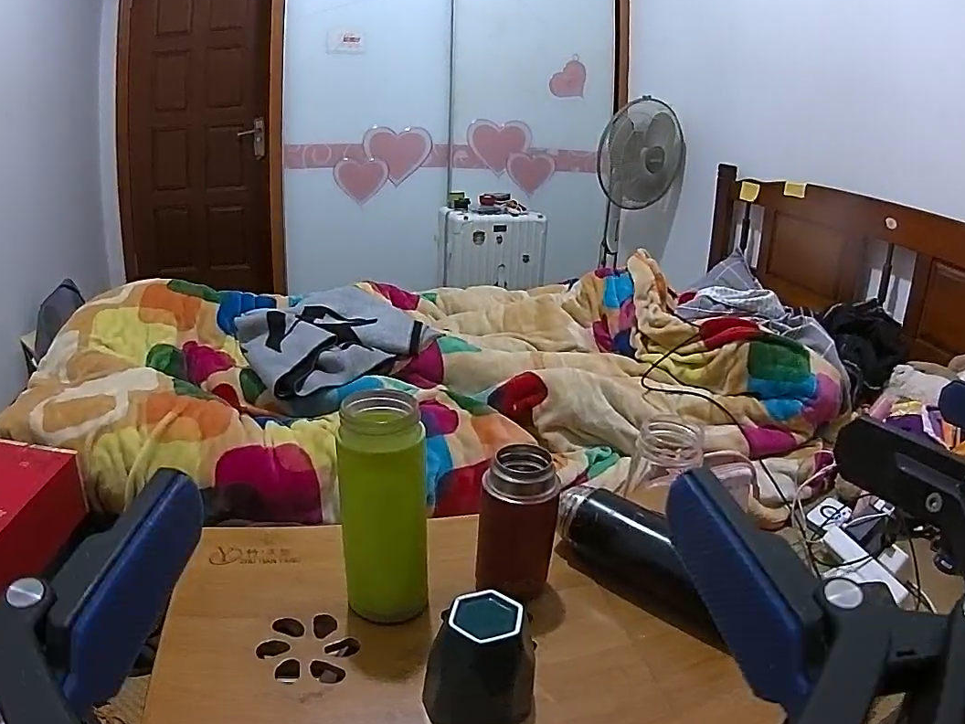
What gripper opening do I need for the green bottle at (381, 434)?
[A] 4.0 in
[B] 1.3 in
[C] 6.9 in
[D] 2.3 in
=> D
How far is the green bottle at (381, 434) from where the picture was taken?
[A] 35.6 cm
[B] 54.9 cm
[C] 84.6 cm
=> A
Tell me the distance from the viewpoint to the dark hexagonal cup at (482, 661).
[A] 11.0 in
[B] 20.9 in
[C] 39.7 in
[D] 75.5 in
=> A
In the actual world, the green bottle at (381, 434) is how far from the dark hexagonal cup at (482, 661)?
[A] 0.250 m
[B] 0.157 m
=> B
